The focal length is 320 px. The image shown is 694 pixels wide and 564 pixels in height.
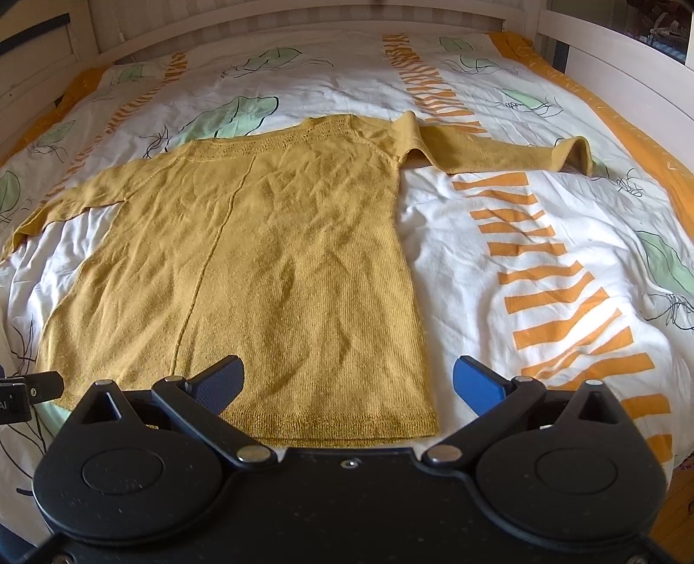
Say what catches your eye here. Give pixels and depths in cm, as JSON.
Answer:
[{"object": "sweater", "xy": [278, 278], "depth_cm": 27.0}]

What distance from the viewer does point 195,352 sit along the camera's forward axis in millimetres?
226

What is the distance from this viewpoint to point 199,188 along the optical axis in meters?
0.385

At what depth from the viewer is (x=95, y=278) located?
0.946 ft

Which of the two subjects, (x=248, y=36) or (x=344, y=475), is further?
(x=248, y=36)

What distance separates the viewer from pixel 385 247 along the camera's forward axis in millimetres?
288

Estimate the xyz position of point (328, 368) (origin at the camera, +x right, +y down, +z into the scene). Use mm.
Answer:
(-15, 59, 219)

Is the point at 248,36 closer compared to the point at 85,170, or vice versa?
the point at 85,170

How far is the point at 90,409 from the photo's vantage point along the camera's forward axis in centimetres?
6.2

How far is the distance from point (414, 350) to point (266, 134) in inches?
16.23

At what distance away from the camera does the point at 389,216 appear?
0.315 m

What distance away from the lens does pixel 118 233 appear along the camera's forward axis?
0.342 metres

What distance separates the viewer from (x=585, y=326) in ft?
0.661

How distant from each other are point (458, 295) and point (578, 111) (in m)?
0.613

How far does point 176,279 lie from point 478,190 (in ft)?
1.112

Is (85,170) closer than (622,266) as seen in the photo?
No

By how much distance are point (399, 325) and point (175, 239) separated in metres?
0.262

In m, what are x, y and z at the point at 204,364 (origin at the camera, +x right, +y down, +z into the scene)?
(-0.109, 0.061, 0.219)
